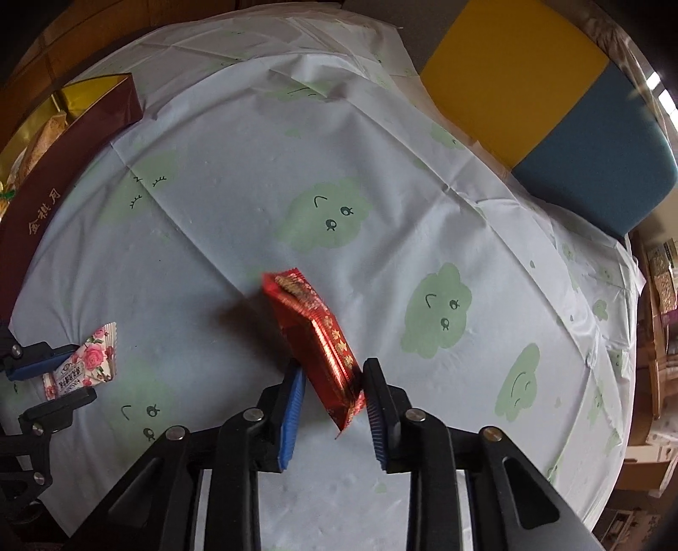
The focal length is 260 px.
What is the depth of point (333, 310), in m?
0.139
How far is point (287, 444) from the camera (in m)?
0.071
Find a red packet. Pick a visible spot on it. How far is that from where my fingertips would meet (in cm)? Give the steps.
Where the fingertips would meet: at (335, 368), depth ≈ 12.9 cm
Red packet: at (312, 329), depth ≈ 10.3 cm
Ahead = object depth - fingertip depth = 10.3 - 12.9 = -2.6 cm
Right of the fingertips ≈ -0.9 cm
Down from the fingertips ≈ -2.3 cm
Distance = √(ahead² + right² + down²) = √((-2.6)² + (-0.9)² + (-2.3)²) = 3.6 cm
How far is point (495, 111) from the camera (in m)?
0.449
